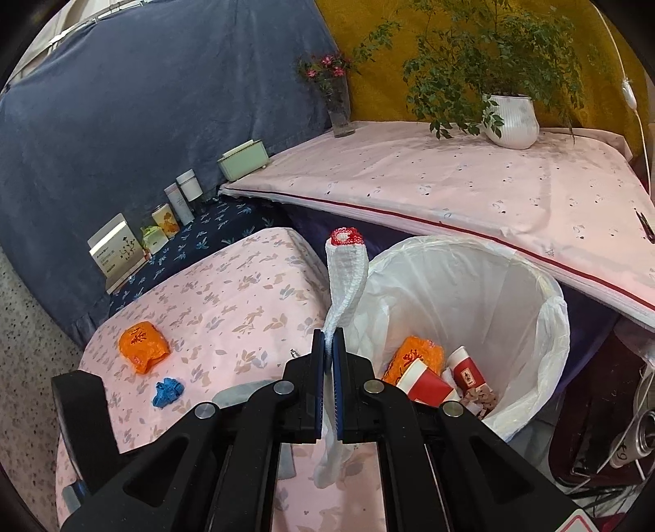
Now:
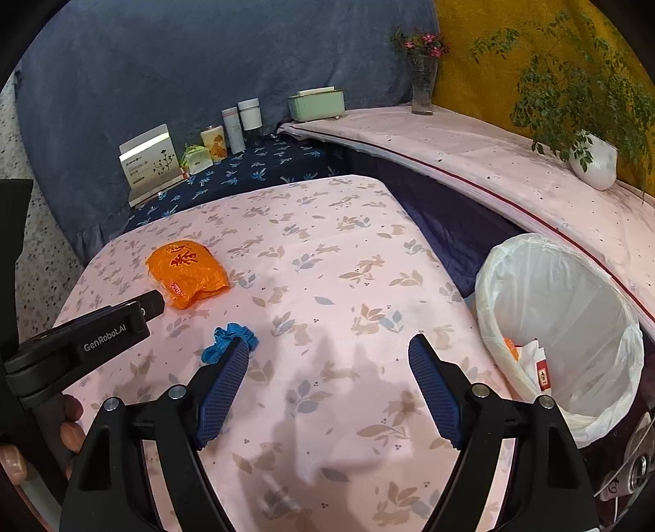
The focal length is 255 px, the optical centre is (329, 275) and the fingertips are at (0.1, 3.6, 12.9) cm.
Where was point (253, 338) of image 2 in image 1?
[178, 386]
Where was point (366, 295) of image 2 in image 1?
[247, 342]
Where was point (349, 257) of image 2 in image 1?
[241, 312]
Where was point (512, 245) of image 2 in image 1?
[381, 260]
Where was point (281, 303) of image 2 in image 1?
[197, 359]
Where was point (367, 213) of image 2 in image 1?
[261, 268]
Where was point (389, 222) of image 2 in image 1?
[275, 272]
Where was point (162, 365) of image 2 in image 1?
[135, 413]
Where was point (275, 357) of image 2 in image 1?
[192, 396]
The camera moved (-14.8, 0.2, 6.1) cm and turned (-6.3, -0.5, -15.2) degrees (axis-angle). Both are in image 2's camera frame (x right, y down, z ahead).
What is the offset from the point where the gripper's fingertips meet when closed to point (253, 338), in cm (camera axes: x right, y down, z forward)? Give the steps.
Match in image 1: (178, 386)
Lens distortion: too large to triangulate
Depth ~ 21.0 cm
Right of the camera ~ -6.6 cm
Down from the camera ~ 5.5 cm
From the fingertips = (right, down, depth) - fingertips = (-6.6, 5.5, 21.0) - (0.1, 3.6, 12.9) = (-6.7, 1.9, 8.1) cm
Between the fingers? no
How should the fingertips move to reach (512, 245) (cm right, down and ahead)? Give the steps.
Match in image 1: (381, 260)
Lens distortion: too large to triangulate
Depth ~ 24.7 cm
Right of the camera ~ 22.2 cm
Down from the camera ~ -3.6 cm
From the fingertips = (right, down, depth) - fingertips = (22.2, -3.6, 24.7) - (0.1, 3.6, 12.9) = (22.1, -7.2, 11.8) cm
Between the fingers? no
